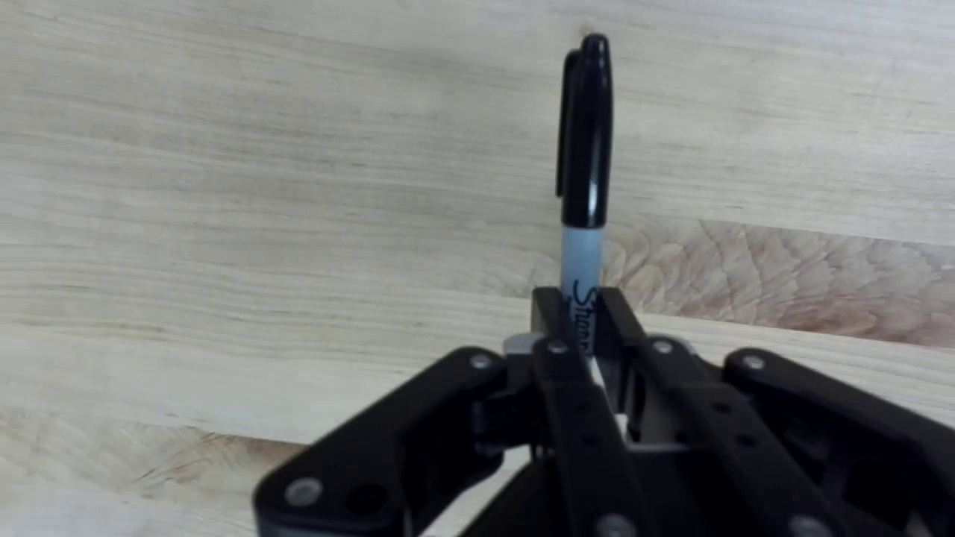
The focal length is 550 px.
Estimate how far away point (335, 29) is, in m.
0.211
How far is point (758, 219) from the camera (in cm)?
22.1
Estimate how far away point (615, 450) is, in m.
0.087
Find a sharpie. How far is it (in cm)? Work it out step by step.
Location: (585, 135)
Edge pixels: (556, 193), (607, 196)
Span in pixels = √((607 − 556)² + (196 − 193)²) = 51 px
Real span ≈ 1.5 cm
Distance = focal length × real span ÷ span in pixels = 550 × 1.5 ÷ 51 = 16.2 cm
